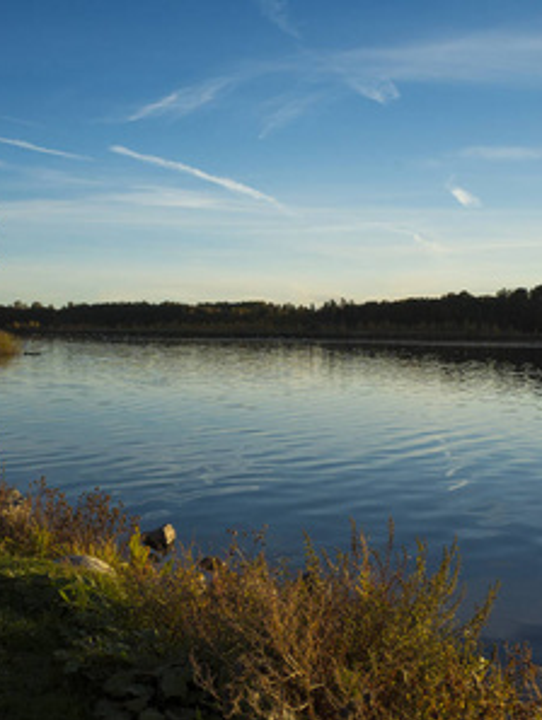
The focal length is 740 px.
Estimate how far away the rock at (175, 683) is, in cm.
474.2
